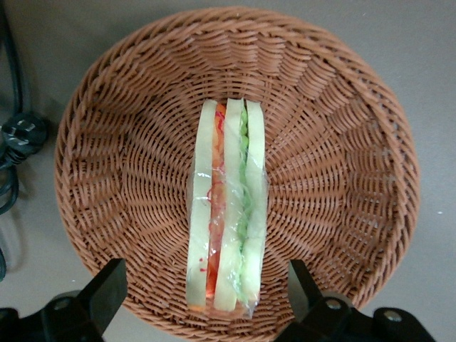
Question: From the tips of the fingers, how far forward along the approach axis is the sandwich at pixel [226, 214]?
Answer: ~1.9 cm.

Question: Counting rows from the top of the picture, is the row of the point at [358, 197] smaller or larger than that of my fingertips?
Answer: Smaller.

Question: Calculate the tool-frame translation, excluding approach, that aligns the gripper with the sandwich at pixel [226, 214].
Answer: Right 1.0 cm / up 2.4 cm.

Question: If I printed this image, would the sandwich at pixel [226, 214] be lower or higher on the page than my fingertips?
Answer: Higher.

